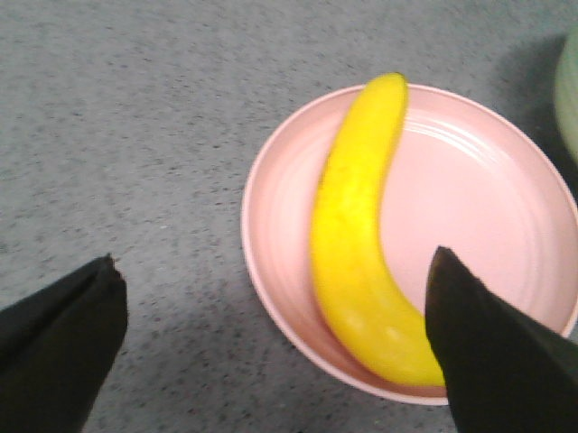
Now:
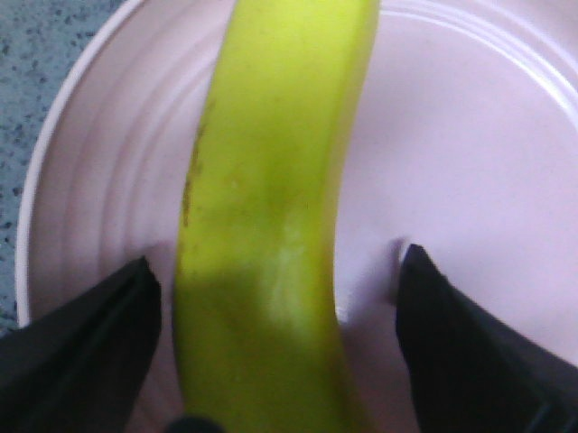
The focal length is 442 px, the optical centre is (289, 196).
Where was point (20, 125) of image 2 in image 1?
[230, 162]
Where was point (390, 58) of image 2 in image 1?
[406, 150]
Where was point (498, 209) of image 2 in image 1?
[461, 224]
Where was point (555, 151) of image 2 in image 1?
[489, 199]
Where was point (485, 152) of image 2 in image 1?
[453, 197]
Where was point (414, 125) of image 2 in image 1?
[417, 181]
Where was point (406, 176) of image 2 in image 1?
[414, 203]
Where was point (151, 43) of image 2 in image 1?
[302, 129]
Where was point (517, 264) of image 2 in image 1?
[471, 250]
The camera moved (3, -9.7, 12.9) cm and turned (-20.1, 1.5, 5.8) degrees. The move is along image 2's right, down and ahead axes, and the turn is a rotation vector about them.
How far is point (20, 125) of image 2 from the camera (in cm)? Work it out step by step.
Same point in image 1: (230, 162)
Lens distortion: small
With the camera's turn undone = (230, 162) rotated by (20.1, -1.5, -5.8) degrees = (200, 2)
Shift in x = 200 − 20 = 180 px
Pixels from centre = 200 − 289 = -89 px
Depth = (focal length × move right − pixels from centre × move ahead) ÷ shift = (442 × 3 − (-89) × 12.9) ÷ 180 = (1326 − (-1148.1)) ÷ 180 = 2474.1 ÷ 180 = 13.7 cm
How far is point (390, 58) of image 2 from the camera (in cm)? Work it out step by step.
Same point in image 1: (406, 150)
Lens distortion: small
With the camera's turn undone = (406, 150) rotated by (20.1, -1.5, -5.8) degrees = (392, -32)
Shift in y = -32 − 58 = -90 px
Pixels from centre = -32 − 196 = -228 px
Depth = (focal length × move down − pixels from centre × move ahead) ÷ shift = (442 × (-9.7) − (-228) × 12.9) ÷ (-90) = (-4287.4 − (-2941.2)) ÷ (-90) = -1346.2 ÷ (-90) = 15.0 cm
